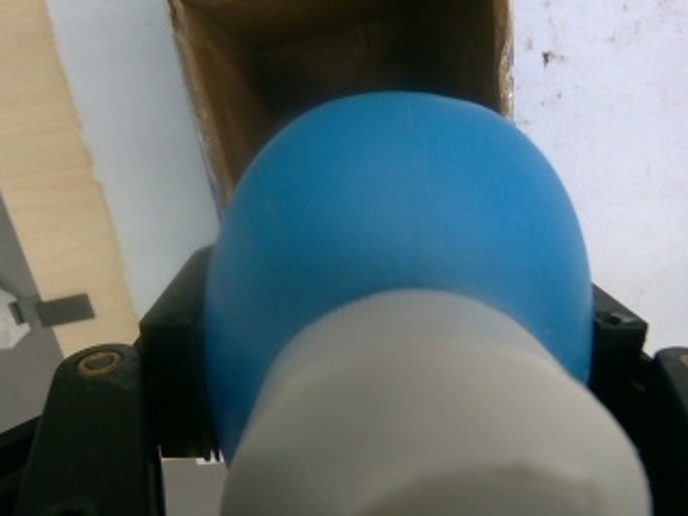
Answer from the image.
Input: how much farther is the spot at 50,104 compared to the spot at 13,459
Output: Seen from the camera, the spot at 50,104 lies further off than the spot at 13,459 by about 23.8 cm.
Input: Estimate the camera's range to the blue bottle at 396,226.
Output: Measured from the camera, the blue bottle at 396,226 is 8.0 cm away.
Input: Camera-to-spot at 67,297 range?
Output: From the viewpoint of this photo, the spot at 67,297 is 35.8 cm away.
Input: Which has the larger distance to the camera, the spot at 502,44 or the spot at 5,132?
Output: Out of the spot at 502,44 and the spot at 5,132, the one further from the camera is the spot at 5,132.
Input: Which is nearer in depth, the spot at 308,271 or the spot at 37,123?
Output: Comparing the spot at 308,271 with the spot at 37,123, the nearer to the camera is the spot at 308,271.
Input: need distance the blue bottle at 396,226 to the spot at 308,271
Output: The spot at 308,271 lies at a distance from the blue bottle at 396,226 of about 1.7 cm.
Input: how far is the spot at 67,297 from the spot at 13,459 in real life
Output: A string stretched from the spot at 13,459 to the spot at 67,297 would measure 32.5 cm.
